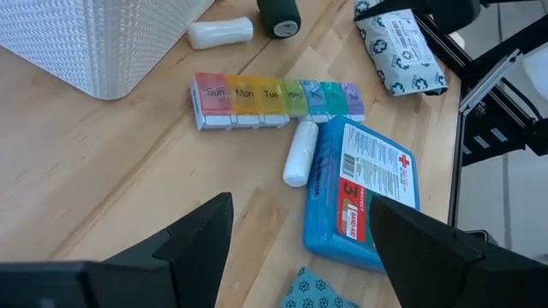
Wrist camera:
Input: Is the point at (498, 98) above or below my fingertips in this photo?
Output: above
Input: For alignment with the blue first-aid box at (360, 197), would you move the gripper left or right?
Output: right
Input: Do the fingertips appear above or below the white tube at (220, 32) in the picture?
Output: below
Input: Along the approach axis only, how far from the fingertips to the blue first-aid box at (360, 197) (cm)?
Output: 15.9 cm
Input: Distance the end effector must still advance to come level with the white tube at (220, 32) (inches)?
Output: 9.6 in
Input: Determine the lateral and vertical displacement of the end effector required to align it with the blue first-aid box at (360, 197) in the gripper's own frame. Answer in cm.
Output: right 7.6 cm, down 8.2 cm
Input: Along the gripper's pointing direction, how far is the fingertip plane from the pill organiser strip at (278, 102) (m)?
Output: 0.218 m
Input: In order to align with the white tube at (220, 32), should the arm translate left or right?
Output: left
